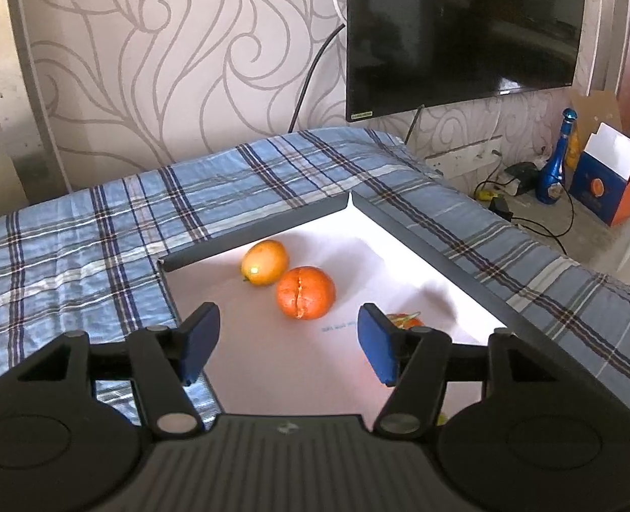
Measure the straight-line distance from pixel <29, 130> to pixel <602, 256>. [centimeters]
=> 132 centimeters
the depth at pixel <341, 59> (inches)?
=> 23 inches
